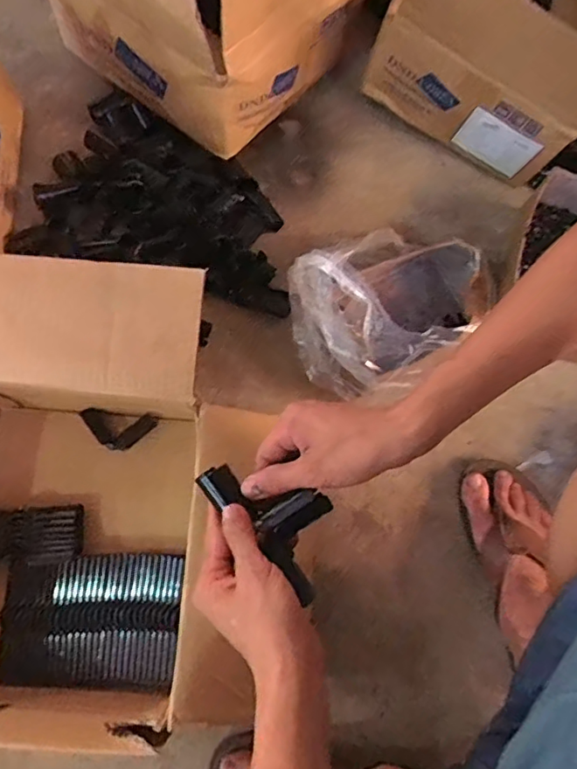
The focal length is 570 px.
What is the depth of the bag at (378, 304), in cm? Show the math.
Endpoints: (289, 300), (491, 300)
True span: about 24.4 cm
Span in pixels = 491 - 289 = 202 px
Depth = focal length * true span / span in pixels = 570 * 24.4 / 202 = 68.9 cm
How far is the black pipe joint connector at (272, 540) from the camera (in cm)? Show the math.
Endpoints: (199, 474), (313, 600)
True span: about 13.7 cm
Span in pixels = sqrt((313 - 199)^2 + (600 - 474)^2) = 170 px
Depth = focal length * true span / span in pixels = 570 * 13.7 / 170 = 45.9 cm
